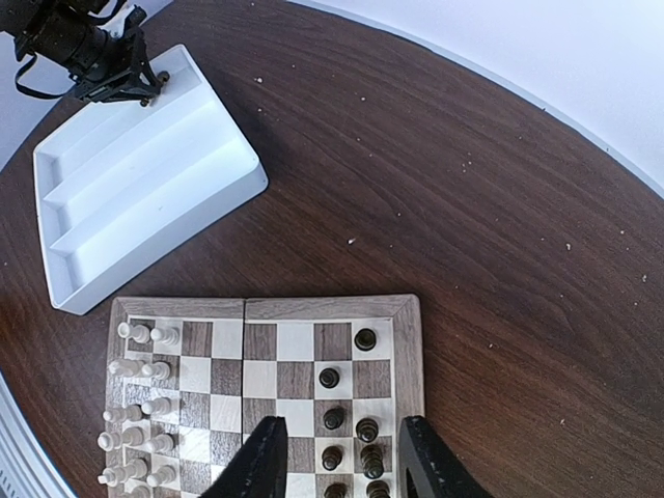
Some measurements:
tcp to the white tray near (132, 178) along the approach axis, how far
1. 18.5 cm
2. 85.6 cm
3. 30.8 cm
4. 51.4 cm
3

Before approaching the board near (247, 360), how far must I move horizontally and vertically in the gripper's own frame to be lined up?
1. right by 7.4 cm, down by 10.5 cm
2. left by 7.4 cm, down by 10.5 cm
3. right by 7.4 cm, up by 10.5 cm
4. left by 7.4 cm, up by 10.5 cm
2

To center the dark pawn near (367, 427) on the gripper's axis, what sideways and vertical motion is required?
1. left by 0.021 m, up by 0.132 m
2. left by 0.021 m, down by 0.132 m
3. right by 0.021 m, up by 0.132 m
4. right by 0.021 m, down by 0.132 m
4

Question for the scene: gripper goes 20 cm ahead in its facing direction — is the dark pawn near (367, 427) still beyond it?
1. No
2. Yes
1

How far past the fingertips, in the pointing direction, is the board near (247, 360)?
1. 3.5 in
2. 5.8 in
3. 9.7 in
2

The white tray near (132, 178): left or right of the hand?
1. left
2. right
1

